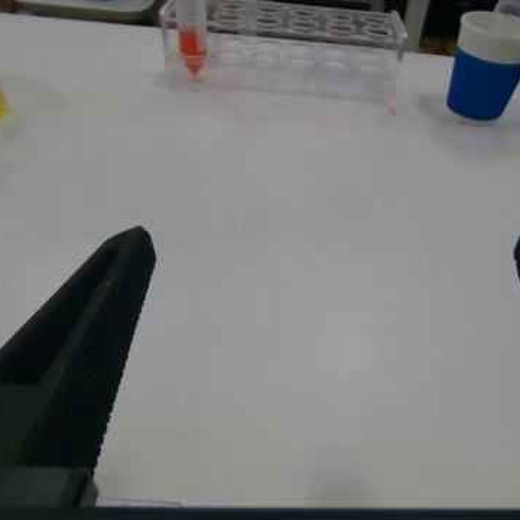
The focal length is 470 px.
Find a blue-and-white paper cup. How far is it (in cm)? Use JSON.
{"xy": [497, 51], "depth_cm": 42.5}
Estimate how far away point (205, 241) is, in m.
0.331
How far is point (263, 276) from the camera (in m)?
0.313
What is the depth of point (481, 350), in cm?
28.5
